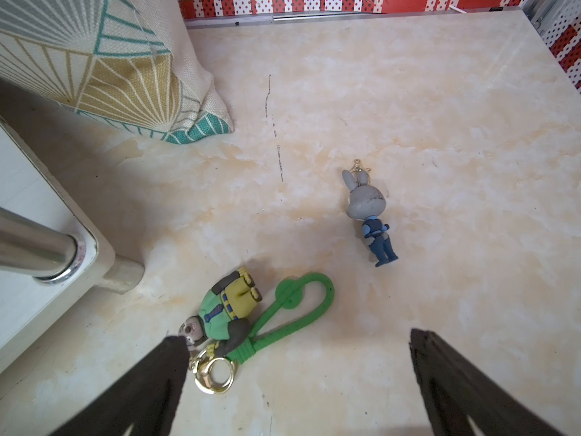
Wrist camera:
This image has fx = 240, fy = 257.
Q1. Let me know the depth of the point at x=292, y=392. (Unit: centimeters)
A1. 17.9 cm

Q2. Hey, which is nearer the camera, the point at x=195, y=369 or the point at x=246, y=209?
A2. The point at x=195, y=369

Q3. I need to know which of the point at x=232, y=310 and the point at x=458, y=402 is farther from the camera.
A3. The point at x=232, y=310

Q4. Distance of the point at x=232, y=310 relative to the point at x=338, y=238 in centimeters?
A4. 10.6 cm

